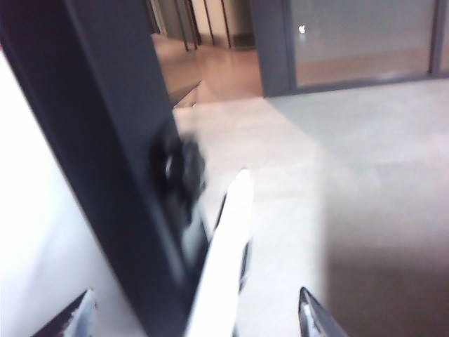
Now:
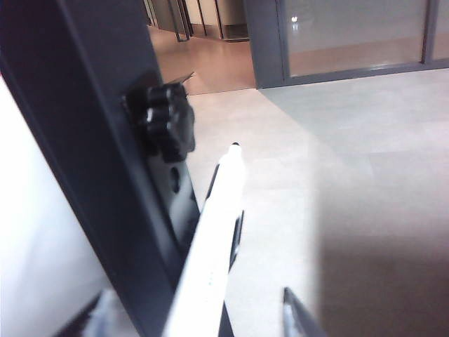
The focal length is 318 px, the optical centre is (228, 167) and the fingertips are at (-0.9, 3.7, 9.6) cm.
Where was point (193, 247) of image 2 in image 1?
[204, 277]
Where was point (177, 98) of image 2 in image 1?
[191, 152]
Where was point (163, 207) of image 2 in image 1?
[177, 240]
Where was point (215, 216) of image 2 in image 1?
[225, 244]
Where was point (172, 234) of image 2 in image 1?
[184, 264]
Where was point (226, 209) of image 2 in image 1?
[235, 236]
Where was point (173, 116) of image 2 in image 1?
[187, 168]
